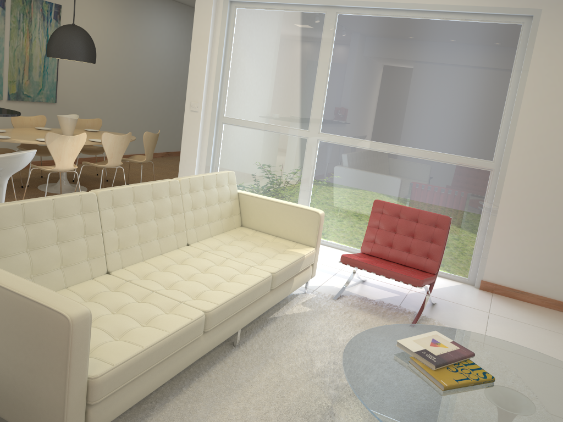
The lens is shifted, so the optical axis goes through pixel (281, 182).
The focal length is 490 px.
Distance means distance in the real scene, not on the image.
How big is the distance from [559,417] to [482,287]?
2800 mm

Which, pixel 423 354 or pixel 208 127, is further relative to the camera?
pixel 208 127

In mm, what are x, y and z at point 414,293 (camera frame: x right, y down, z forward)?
(1236, 1034, 4514)

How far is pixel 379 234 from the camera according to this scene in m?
4.38

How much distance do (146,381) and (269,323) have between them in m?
1.38

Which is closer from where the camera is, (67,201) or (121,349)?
(121,349)

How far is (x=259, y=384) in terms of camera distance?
2.77 metres

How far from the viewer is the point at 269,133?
5.82 metres

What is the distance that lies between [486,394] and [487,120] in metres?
3.13

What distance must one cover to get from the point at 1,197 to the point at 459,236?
4123 millimetres

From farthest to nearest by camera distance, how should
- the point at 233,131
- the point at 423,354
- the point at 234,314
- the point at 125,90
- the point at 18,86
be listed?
the point at 125,90 > the point at 18,86 > the point at 233,131 > the point at 234,314 > the point at 423,354

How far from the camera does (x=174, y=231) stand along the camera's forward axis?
3.51 metres

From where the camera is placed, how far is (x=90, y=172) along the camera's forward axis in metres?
7.85

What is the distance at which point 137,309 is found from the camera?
2536mm

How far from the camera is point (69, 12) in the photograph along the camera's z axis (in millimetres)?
7667

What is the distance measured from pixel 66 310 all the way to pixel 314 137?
4.04 meters

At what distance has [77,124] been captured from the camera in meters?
7.36

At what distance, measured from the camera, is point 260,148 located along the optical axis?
19.3 ft

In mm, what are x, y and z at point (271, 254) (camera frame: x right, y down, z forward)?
(-73, 553, 3714)

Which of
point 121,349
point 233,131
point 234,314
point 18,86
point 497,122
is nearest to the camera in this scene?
point 121,349

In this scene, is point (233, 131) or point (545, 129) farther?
point (233, 131)

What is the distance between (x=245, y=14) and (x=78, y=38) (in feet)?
6.99

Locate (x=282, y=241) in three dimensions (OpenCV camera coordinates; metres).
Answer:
(0.01, 0.49, 4.06)
